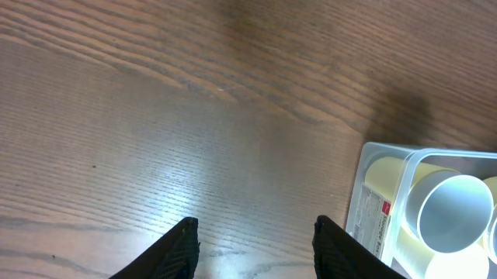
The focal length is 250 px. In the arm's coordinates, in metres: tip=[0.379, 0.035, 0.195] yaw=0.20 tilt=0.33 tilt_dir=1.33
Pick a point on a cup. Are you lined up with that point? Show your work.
Cup: at (454, 213)
Spot straight below the gripper: (224, 141)
Error right in the image ~ 0.214 m
Error up in the image ~ -0.057 m
Image right, in the arm's axes = (cos(yaw), sin(yaw)) = (cos(0.20), sin(0.20)) = (0.980, 0.199)
Image up, in the arm's axes = (-sin(yaw), cos(yaw)) = (-0.199, 0.980)
Move = error right * image right + error up * image up = 0.214 * (0.980, 0.199) + (-0.057) * (-0.199, 0.980) = (0.221, -0.013) m
New position = tip + move = (0.379, 0.035) + (0.221, -0.013) = (0.600, 0.022) m
Distance to move = sqrt(0.221**2 + (-0.013)**2) = 0.221 m
Lined up (within 0.02 m)? 0.221 >= 0.02, so no
